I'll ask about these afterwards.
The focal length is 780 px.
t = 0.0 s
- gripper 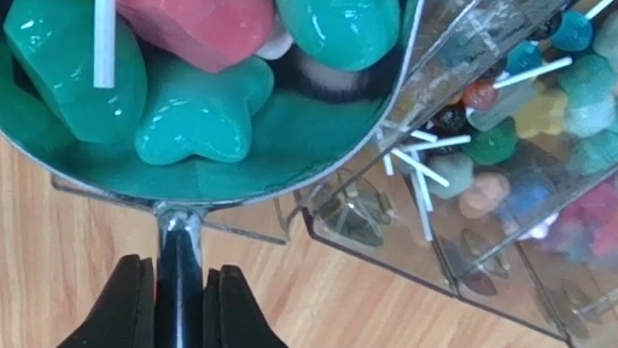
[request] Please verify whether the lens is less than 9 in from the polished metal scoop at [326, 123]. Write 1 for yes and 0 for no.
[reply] 1
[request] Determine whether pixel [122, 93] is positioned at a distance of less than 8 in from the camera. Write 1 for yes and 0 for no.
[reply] 1
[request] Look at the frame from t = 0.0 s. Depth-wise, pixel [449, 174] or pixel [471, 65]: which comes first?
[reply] pixel [471, 65]
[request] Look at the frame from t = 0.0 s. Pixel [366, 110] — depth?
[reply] 4.6 in
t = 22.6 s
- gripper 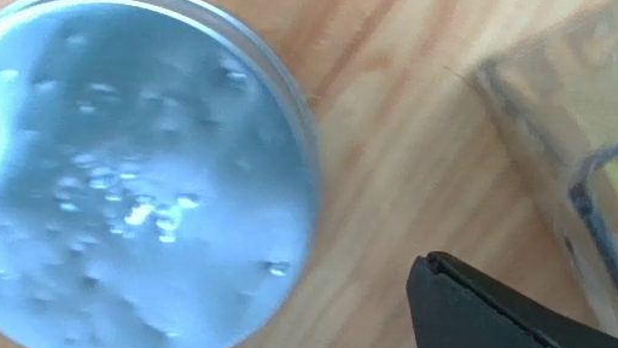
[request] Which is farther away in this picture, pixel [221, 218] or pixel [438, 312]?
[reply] pixel [221, 218]
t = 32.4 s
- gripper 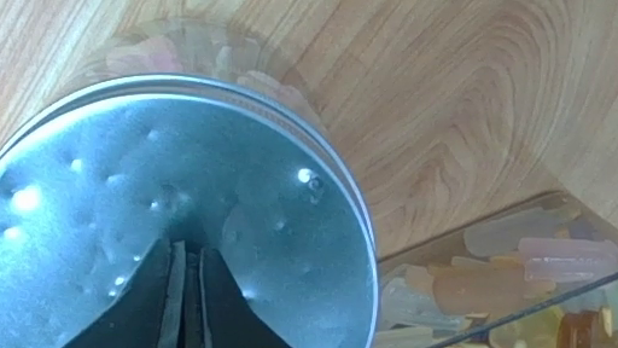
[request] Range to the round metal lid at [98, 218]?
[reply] 5.6 in
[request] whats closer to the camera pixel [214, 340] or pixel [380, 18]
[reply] pixel [214, 340]
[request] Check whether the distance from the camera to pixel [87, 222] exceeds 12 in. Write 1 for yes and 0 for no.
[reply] 0
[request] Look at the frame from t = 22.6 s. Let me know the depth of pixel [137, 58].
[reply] 5.7 in
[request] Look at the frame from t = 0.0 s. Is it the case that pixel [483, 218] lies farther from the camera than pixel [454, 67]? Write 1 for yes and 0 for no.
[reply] 1
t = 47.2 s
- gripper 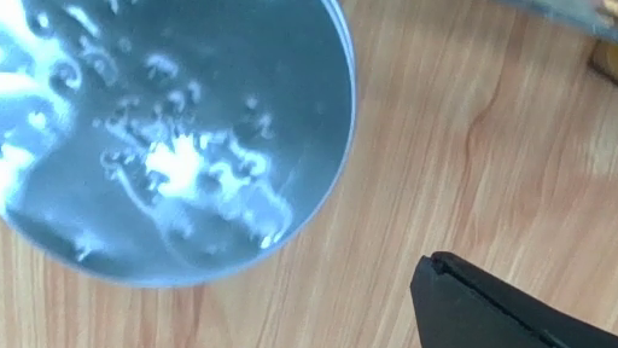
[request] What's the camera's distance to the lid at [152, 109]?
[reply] 6.2 in
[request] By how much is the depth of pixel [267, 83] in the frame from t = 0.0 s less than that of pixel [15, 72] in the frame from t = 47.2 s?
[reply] 1.3 in
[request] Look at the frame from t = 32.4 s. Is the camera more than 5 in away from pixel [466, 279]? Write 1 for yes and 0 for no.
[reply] 1
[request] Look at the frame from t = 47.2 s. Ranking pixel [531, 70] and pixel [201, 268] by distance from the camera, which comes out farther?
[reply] pixel [531, 70]
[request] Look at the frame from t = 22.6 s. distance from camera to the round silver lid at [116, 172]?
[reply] 6.1 in
